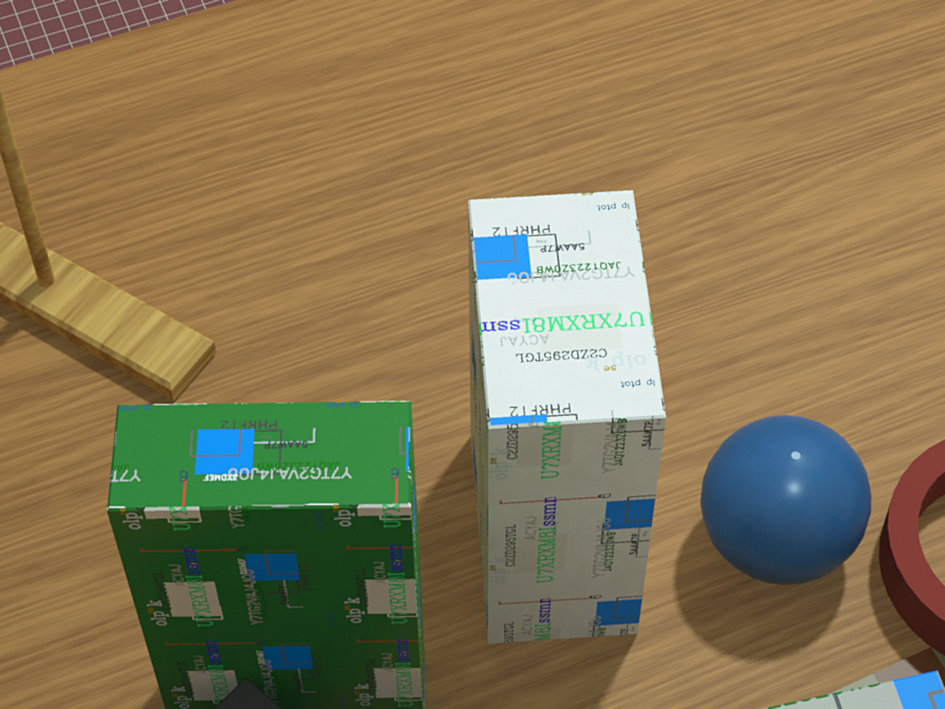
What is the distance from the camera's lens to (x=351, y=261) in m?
0.94

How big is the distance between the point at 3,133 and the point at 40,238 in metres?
0.07

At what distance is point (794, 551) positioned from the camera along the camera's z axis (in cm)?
80.4

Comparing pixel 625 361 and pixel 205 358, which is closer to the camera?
pixel 625 361

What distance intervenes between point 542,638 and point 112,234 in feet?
0.91

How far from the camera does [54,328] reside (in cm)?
91.5

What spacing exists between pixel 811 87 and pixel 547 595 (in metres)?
0.32

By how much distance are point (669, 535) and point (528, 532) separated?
11.7 cm

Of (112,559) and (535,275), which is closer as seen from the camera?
(535,275)

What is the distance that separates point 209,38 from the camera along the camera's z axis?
1018 millimetres

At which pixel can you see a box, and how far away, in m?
[562,413], 0.705 m

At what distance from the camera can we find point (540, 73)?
100.4 centimetres

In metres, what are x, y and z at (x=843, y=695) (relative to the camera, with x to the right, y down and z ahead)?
(0.134, 0.123, 0.765)

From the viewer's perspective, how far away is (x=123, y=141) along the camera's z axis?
98.2 centimetres

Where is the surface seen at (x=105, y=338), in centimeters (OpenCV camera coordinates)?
(-15.7, -0.7, 90.4)

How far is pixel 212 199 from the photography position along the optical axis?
96.2 cm

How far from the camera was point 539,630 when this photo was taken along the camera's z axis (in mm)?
828

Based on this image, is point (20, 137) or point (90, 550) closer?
point (90, 550)
